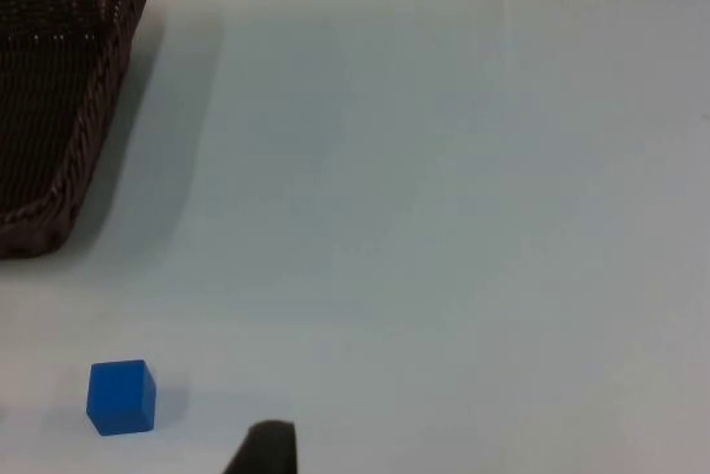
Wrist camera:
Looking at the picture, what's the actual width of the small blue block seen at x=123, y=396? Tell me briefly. Close to 3.8cm.
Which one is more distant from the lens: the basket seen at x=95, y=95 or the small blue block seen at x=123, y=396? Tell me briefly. Probably the basket.
